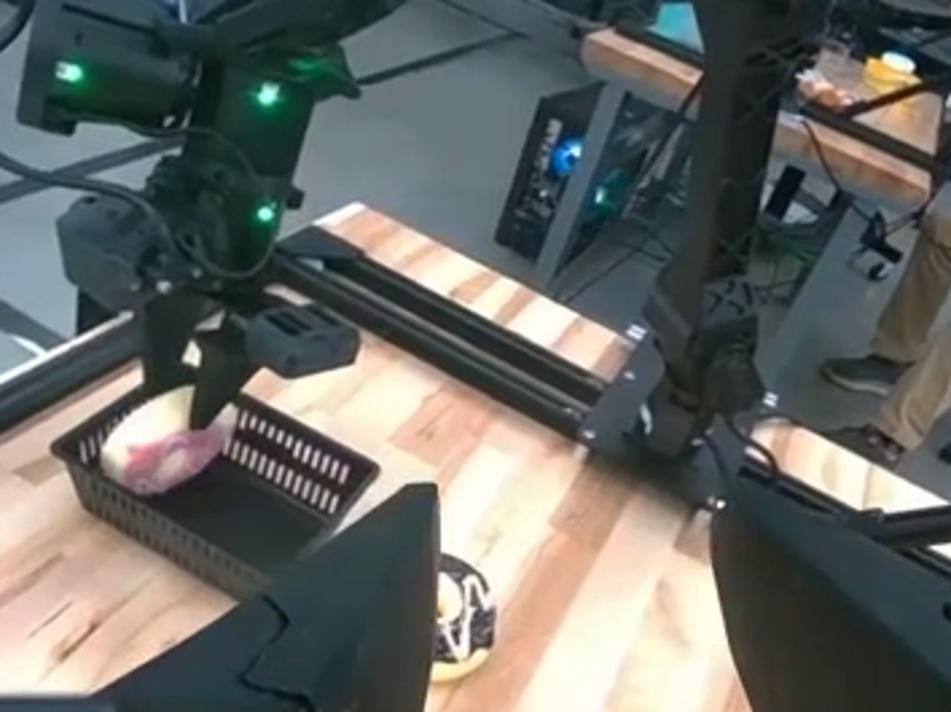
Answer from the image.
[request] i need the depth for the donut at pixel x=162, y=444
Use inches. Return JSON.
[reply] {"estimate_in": 19.4}
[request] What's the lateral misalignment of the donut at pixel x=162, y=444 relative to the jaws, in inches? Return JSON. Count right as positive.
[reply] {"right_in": -8.2}
